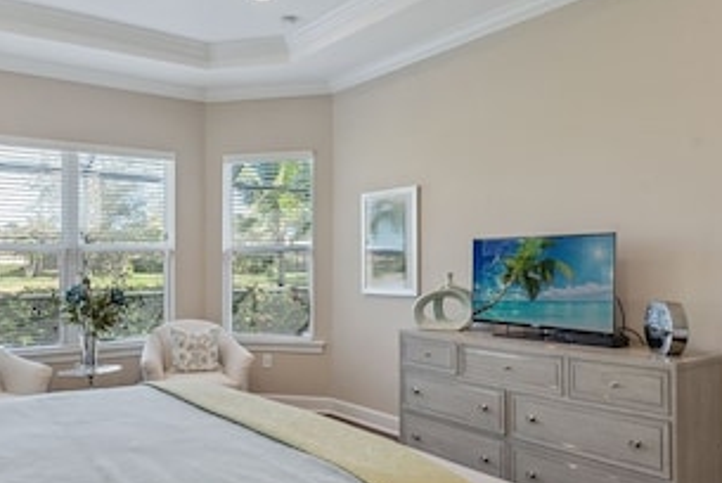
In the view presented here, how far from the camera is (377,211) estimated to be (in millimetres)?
4973

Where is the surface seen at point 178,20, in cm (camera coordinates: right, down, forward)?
(-129, -153, 430)

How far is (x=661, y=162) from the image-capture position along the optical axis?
3.44 meters

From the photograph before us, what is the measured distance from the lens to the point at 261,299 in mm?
5401

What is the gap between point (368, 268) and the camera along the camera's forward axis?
504 centimetres

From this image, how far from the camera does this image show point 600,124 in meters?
3.68

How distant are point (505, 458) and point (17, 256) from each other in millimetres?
3636

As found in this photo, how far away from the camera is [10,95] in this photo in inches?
173

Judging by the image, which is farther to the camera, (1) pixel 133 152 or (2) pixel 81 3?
(1) pixel 133 152

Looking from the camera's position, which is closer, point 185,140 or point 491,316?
point 491,316

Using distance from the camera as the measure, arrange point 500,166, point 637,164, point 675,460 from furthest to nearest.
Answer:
1. point 500,166
2. point 637,164
3. point 675,460

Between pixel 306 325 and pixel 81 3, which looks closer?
pixel 81 3

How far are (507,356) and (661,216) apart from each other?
40.8 inches

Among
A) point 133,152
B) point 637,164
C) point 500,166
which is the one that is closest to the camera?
point 637,164

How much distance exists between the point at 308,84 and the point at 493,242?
7.46ft

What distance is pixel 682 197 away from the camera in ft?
11.0

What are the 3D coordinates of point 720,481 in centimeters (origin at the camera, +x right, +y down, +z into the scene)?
(159, 110, 305)

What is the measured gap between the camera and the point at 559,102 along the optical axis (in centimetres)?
387

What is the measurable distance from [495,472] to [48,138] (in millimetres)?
3862

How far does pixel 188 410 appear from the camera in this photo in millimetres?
2370

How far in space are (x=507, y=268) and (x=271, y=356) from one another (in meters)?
2.36

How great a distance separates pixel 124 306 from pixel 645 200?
11.9 ft

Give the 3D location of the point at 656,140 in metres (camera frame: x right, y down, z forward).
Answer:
(1.47, -0.50, 3.46)
